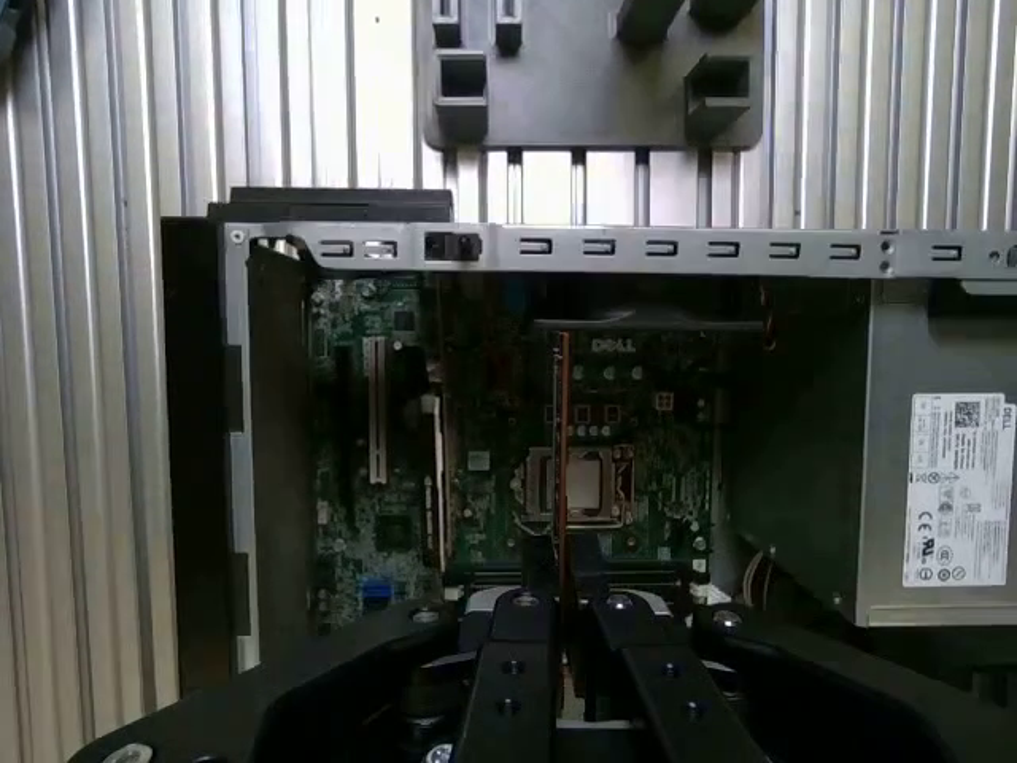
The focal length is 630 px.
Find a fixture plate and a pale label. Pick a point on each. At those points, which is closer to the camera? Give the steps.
Fixture plate: pixel (588, 112), depth ≈ 37.5 cm
Pale label: pixel (938, 479), depth ≈ 24.7 cm
Comparison: 24.7 < 37.5
Closer: pale label
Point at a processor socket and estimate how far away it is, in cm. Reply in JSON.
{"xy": [591, 485], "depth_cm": 38.2}
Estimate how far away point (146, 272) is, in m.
0.378
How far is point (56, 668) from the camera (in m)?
0.400
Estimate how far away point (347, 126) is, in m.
0.375
